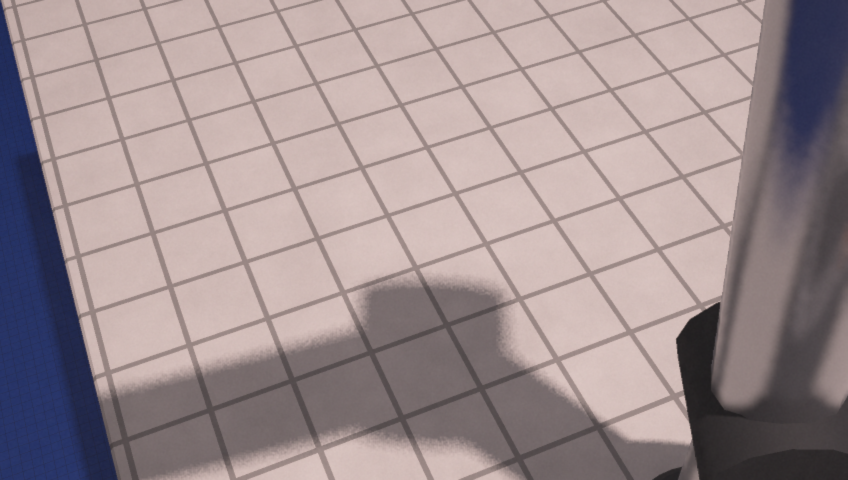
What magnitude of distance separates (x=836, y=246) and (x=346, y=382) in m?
0.37

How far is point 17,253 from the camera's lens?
1.83 metres

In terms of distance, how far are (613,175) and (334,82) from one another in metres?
0.23

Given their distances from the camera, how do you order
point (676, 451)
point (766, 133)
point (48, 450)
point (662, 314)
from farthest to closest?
point (48, 450) → point (662, 314) → point (676, 451) → point (766, 133)

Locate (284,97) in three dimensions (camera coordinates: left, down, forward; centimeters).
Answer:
(10.9, -11.1, 79.6)

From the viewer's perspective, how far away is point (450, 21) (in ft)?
2.80

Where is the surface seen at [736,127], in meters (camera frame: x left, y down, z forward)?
(-0.233, -0.084, 0.760)

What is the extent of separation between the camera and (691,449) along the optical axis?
1.492 feet

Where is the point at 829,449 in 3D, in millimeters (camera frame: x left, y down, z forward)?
(-148, 77, 372)

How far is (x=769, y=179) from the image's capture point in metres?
0.30

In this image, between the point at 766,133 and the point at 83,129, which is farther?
the point at 83,129

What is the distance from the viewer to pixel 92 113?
79.0cm

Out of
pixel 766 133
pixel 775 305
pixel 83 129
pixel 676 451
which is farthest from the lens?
pixel 83 129

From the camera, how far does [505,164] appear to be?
74.1cm

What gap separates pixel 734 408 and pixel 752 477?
0.03 m

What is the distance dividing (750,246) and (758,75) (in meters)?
0.06

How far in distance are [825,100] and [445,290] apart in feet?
1.37

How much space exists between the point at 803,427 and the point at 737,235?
0.302ft

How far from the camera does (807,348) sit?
343 millimetres

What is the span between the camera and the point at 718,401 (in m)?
0.40

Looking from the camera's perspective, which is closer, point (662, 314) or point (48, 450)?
point (662, 314)

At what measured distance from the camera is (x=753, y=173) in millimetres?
307

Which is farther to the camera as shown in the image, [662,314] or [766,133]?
[662,314]
